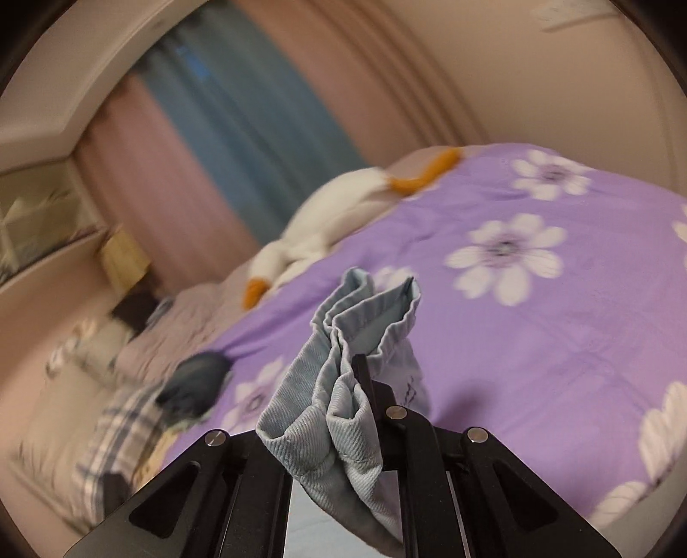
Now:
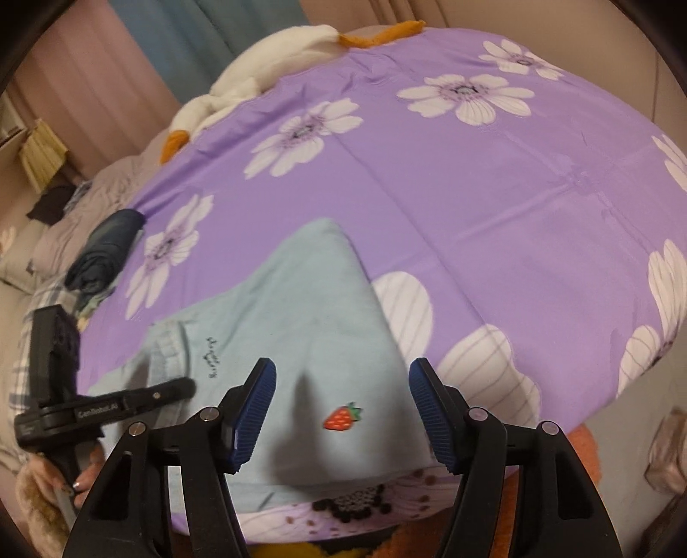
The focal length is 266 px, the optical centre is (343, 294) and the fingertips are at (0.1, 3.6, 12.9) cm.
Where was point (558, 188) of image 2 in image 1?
[571, 373]
